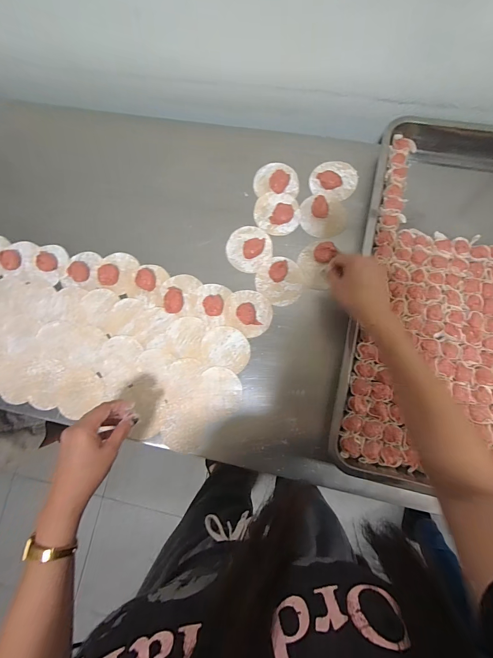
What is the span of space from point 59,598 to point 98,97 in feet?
3.115

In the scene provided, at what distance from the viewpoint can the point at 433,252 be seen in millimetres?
492

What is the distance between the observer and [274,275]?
1.757 feet

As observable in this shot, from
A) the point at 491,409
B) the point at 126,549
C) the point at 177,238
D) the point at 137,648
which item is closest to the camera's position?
the point at 137,648

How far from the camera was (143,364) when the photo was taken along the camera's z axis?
0.567m

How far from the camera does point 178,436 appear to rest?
539 mm

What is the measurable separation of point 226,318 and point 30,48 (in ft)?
2.530

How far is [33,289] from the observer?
61.9 cm

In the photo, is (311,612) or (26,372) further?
(26,372)

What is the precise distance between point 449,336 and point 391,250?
164 millimetres

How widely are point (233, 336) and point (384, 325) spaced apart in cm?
26.1

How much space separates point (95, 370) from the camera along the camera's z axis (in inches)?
22.75

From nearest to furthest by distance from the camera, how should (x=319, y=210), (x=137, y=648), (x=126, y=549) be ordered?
(x=137, y=648) → (x=319, y=210) → (x=126, y=549)

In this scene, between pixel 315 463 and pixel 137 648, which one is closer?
pixel 137 648

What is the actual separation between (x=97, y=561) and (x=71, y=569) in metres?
1.163

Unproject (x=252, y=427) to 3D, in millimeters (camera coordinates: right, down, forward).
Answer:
(11, 160, 524)

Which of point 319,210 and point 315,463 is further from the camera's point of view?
point 319,210

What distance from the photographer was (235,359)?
540 millimetres

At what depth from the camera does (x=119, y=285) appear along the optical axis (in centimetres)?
59.3

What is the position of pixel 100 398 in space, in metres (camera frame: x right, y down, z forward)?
(-0.248, 0.118, 0.567)

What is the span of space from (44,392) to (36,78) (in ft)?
2.337

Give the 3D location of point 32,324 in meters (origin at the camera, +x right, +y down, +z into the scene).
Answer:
(-0.387, -0.009, 0.607)

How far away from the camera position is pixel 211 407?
0.535m
